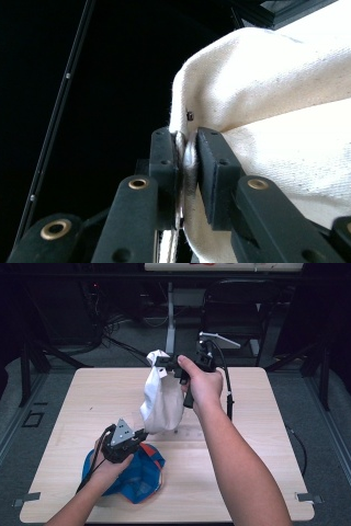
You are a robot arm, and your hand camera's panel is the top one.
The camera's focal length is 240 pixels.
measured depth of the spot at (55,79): 1008mm
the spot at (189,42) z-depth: 1393mm
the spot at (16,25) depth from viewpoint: 943mm
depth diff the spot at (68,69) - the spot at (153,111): -228mm
